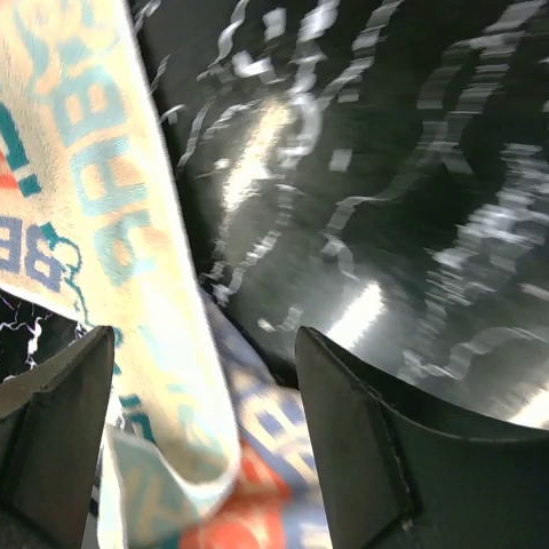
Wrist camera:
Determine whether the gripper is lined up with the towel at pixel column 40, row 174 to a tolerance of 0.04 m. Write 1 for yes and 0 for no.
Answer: 0
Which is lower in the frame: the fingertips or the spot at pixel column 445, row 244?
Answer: the fingertips
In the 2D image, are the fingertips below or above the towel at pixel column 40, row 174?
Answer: below
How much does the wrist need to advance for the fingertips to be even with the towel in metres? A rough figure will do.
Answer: 0.13 m
